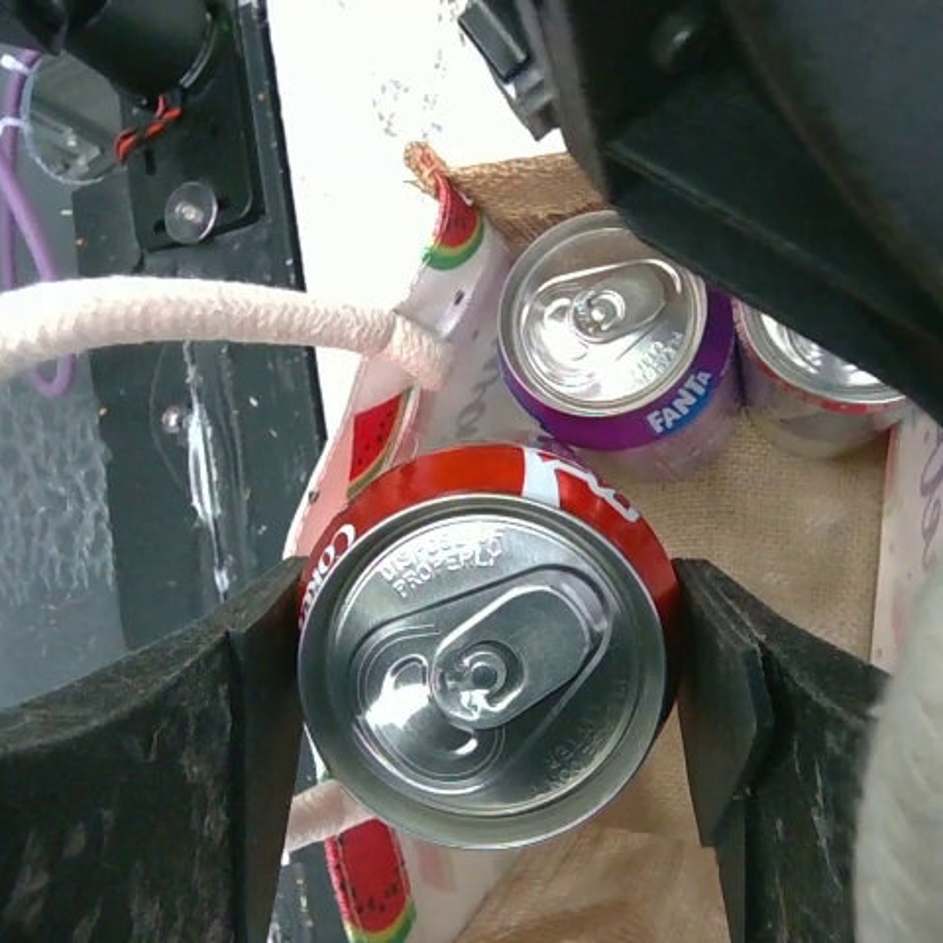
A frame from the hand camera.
Query: Measure the width of the red cola can at pixel column 492, row 608 from the image. Answer in m.
Result: 0.06
Query: For this image, determine the depth of the purple can at pixel column 613, row 334. Answer in m.
Result: 0.18
Query: Please tell me the depth of the red cola can at pixel column 492, row 608 as seen from the camera. Answer in m.
Result: 0.11
